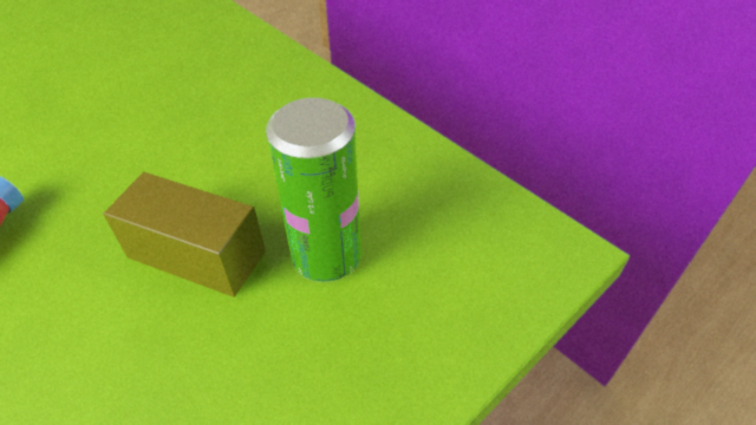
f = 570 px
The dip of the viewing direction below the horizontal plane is 49 degrees.
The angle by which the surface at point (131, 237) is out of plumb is 0 degrees.
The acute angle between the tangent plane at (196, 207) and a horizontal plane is 0 degrees.
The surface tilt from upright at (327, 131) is 90 degrees.
